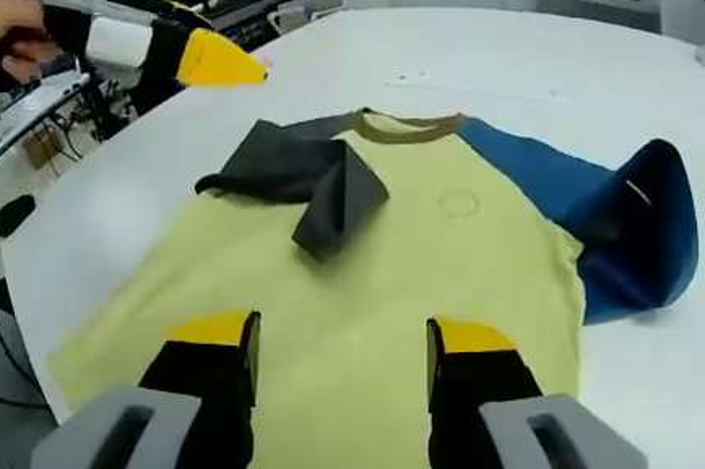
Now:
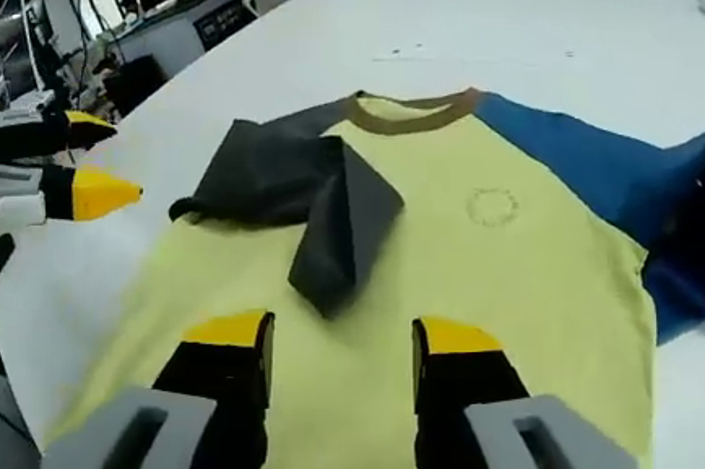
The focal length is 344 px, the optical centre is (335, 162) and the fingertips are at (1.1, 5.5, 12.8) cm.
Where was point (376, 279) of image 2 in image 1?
[360, 247]
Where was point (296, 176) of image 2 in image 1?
[305, 166]
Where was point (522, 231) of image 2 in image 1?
[481, 222]
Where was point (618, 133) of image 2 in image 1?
[579, 157]
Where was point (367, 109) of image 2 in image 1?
[371, 123]
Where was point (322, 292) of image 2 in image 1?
[317, 245]
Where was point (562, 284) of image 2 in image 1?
[507, 263]
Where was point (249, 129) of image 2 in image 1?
[270, 129]
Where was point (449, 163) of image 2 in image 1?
[430, 168]
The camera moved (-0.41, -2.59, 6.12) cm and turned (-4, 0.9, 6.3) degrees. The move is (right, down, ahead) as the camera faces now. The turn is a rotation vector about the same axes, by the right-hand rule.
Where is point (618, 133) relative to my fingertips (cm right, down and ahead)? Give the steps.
In image 1: (579, 157)
Lens distortion: too large to triangulate
Depth by eye ≈ 21.8 cm
Right of the camera ≈ 24.0 cm
Down from the camera ≈ -2.5 cm
From the fingertips = (right, down, depth) − fingertips = (24.0, -2.5, 21.8) − (1.1, 5.5, 12.8) = (22.9, -8.0, 9.0) cm
If I closed now, would that point be between the fingertips? no
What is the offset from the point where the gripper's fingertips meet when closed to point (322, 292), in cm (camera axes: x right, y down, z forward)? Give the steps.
In image 1: (317, 245)
Lens distortion: small
Without the rotation = (317, 245) rotated by (4, -0.9, -6.3) degrees = (320, 222)
Parallax in y = 222 − 292 = -70 px
Pixels from centre = 222 − 162 = 60 px
Depth = (focal length × move down − pixels from centre × move ahead) ÷ parallax = (344 × (-2.59) − 60 × 6.12) ÷ (-70) = (-890.96 − 367.2) ÷ (-70) = -1258.16 ÷ (-70) = 18.0 cm
Right of the camera ≈ -0.7 cm
Down from the camera ≈ 7.2 cm
From the fingertips = (right, down, depth) − fingertips = (-0.7, 7.2, 18.0) − (1.1, 5.5, 12.8) = (-1.8, 1.7, 5.2) cm
If I closed now, would that point be between the fingertips? no
